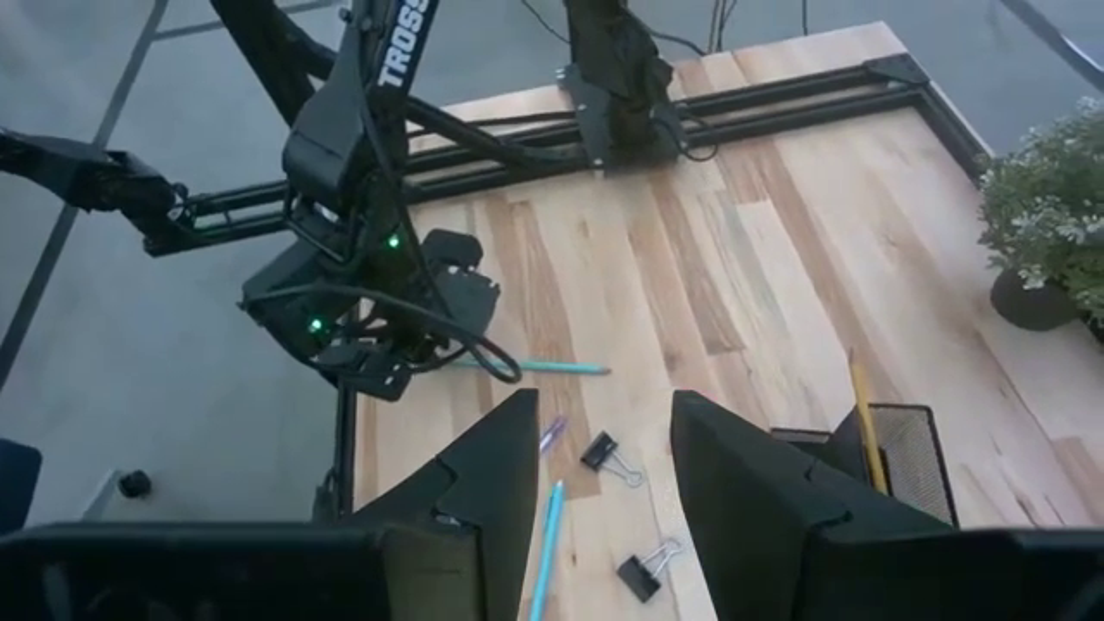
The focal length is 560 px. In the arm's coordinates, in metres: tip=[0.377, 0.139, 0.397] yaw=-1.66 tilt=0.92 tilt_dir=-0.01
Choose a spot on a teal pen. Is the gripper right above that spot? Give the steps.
Teal pen: at (558, 490)
Spot straight below the gripper: (620, 601)
Gap right in the image: about -0.051 m
Gap up in the image: about 0.092 m
Image right, in the arm's axes = (cos(yaw), sin(yaw)) = (cos(-1.66), sin(-1.66)) = (-0.089, -0.996)
Image up, in the arm's axes = (-sin(yaw), cos(yaw)) = (0.996, -0.089)
Move = gap right * image right + gap up * image up = -0.051 * (-0.089, -0.996) + 0.092 * (0.996, -0.089) = (0.096, 0.043) m
Goal = tip + move = (0.377, 0.139) + (0.096, 0.043) = (0.473, 0.182) m
Length of the move = sqrt(0.096^2 + 0.043^2) = 0.105 m
Lined up (within 0.02 m)? 0.105 >= 0.02, so no
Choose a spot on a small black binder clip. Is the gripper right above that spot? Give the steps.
Small black binder clip: at (599, 451)
Spot straight below the gripper: (620, 601)
Gap right in the image: about -0.012 m
Gap up in the image: about 0.126 m
Image right, in the arm's axes = (cos(yaw), sin(yaw)) = (cos(-1.66), sin(-1.66)) = (-0.089, -0.996)
Image up, in the arm's axes = (-sin(yaw), cos(yaw)) = (0.996, -0.089)
Move = gap right * image right + gap up * image up = -0.012 * (-0.089, -0.996) + 0.126 * (0.996, -0.089) = (0.127, 0.001) m
Goal = tip + move = (0.377, 0.139) + (0.127, 0.001) = (0.504, 0.140) m
Length of the move = sqrt(0.127^2 + 0.001^2) = 0.127 m
Lined up (within 0.02 m)? 0.127 >= 0.02, so no
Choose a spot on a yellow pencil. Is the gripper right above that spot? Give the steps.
Yellow pencil: at (868, 432)
Spot straight below the gripper: (620, 601)
Gap right in the image: about 0.191 m
Gap up in the image: about 0.104 m
Image right, in the arm's axes = (cos(yaw), sin(yaw)) = (cos(-1.66), sin(-1.66)) = (-0.089, -0.996)
Image up, in the arm's axes = (-sin(yaw), cos(yaw)) = (0.996, -0.089)
Move = gap right * image right + gap up * image up = 0.191 * (-0.089, -0.996) + 0.104 * (0.996, -0.089) = (0.087, -0.199) m
Goal = tip + move = (0.377, 0.139) + (0.087, -0.199) = (0.464, -0.060) m
Length of the move = sqrt(0.087^2 + (-0.199)^2) = 0.217 m
Lined up (within 0.02 m)? 0.217 >= 0.02, so no
